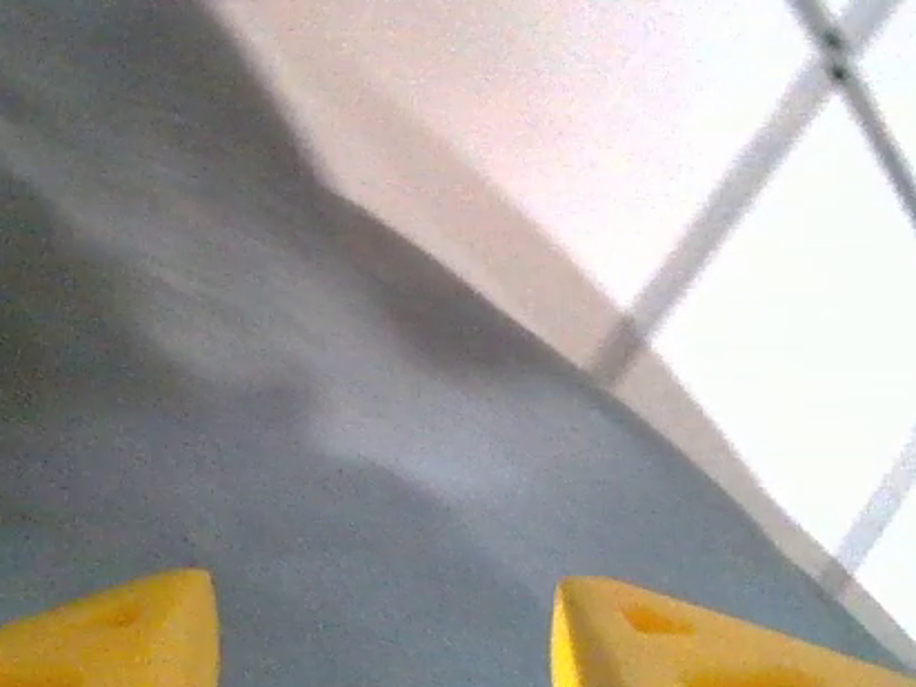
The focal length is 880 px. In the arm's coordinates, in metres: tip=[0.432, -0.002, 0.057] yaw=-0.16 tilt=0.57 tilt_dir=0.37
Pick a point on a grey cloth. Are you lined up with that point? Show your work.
Grey cloth: pixel (141, 356)
Where the gripper would land: (228, 467)
Offset right in the image ~ -0.012 m
Offset up in the image ~ 0.019 m
Image right, in the arm's axes = (cos(yaw), sin(yaw)) = (cos(-0.16), sin(-0.16)) = (0.987, -0.159)
Image up, in the arm's axes = (-sin(yaw), cos(yaw)) = (0.159, 0.987)
Move = offset right * image right + offset up * image up = -0.012 * (0.987, -0.159) + 0.019 * (0.159, 0.987) = (-0.009, 0.021) m
New position = tip + move = (0.432, -0.002) + (-0.009, 0.021) = (0.423, 0.019) m
Distance to move = sqrt((-0.009)**2 + 0.021**2) = 0.023 m
Lined up (within 0.02 m)? 0.023 >= 0.02, so no
